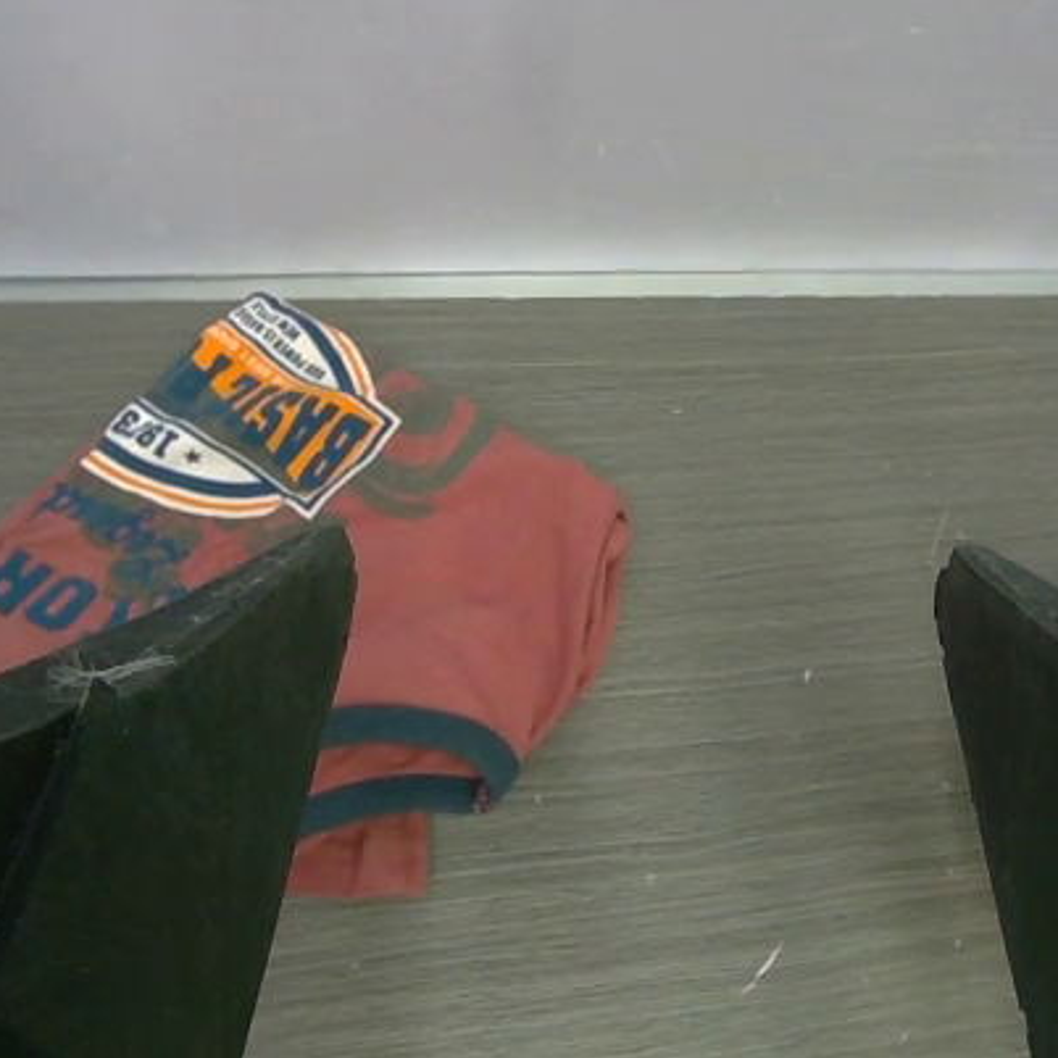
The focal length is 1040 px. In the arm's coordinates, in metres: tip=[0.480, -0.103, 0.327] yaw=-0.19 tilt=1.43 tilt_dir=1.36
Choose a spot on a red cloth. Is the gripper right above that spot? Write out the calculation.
Red cloth: pixel (490, 540)
Spot straight below the gripper: (540, 878)
Error right in the picture ≈ -0.032 m
Error up in the picture ≈ 0.133 m
Picture right, in the arm's axes = (cos(yaw), sin(yaw)) = (cos(-0.19), sin(-0.19)) = (0.982, -0.189)
Picture up, in the arm's axes = (-sin(yaw), cos(yaw)) = (0.189, 0.982)
Move = error right × picture right + error up × picture up = -0.032 × (0.982, -0.189) + 0.133 × (0.189, 0.982) = (-0.006, 0.137) m
Target = tip + move = (0.480, -0.103) + (-0.006, 0.137) = (0.474, 0.034) m
Distance to move = √((-0.006)² + 0.137²) = 0.137 m
Lined up (within 0.02 m)? 0.137 ≥ 0.02, so no
